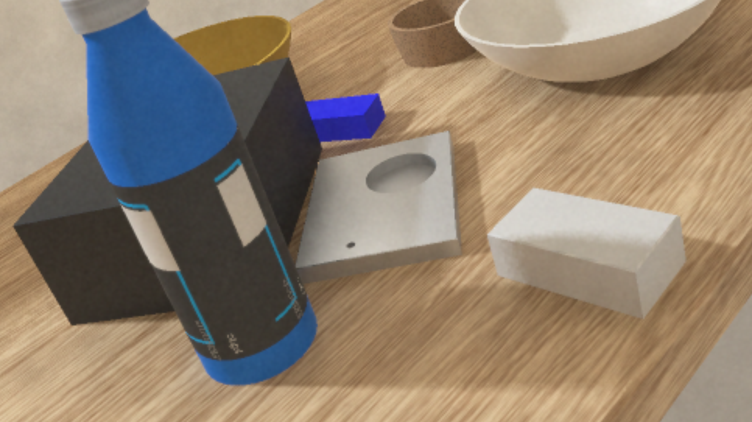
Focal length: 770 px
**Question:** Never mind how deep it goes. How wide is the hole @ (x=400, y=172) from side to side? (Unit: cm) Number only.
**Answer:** 4.1

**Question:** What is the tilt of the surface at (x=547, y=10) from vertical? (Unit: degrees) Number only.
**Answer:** 46

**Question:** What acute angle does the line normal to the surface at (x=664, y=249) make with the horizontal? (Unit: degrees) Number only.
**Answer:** 1

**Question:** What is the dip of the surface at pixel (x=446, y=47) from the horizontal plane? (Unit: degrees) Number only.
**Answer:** 81

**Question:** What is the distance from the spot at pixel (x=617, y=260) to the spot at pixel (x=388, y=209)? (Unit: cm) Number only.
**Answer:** 13.4

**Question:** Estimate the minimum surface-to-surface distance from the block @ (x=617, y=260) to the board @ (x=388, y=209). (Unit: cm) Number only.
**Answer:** 2.5

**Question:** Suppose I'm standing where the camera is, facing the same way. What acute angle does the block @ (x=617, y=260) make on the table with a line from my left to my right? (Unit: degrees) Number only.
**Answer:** 42

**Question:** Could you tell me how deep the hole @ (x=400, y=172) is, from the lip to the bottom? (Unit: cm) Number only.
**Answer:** 0.8

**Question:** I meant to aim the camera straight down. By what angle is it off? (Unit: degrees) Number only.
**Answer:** 59

